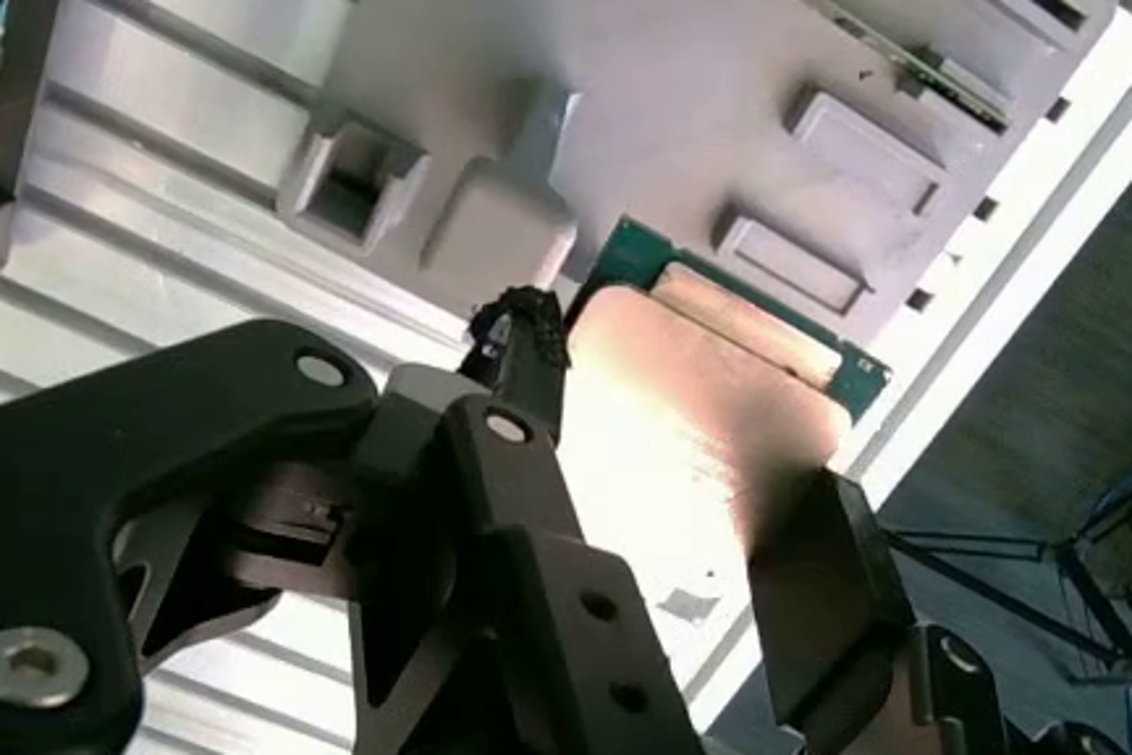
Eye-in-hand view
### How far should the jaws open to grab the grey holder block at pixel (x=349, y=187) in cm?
about 3.7 centimetres

